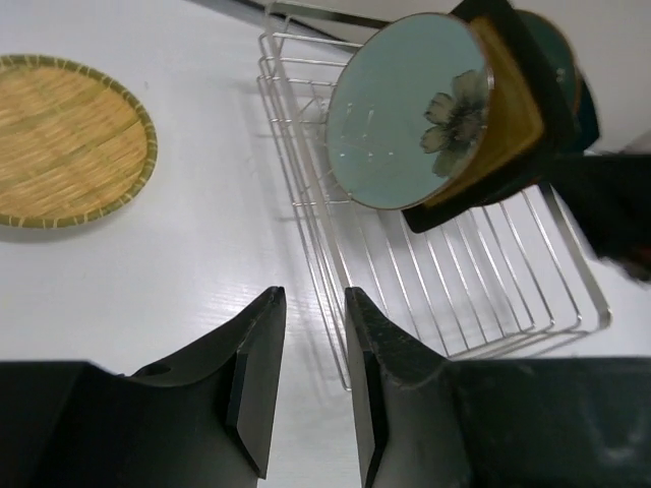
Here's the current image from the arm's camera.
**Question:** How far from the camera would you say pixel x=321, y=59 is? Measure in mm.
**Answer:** 562 millimetres

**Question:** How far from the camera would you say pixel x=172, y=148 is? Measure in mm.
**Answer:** 410 millimetres

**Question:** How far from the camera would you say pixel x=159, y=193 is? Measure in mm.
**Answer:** 385 millimetres

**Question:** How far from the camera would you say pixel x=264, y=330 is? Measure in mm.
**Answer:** 102 millimetres

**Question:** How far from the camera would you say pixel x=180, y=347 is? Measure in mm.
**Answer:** 341 millimetres

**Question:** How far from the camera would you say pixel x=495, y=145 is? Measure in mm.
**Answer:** 381 millimetres

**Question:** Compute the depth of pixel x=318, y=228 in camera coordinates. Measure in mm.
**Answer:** 445 millimetres

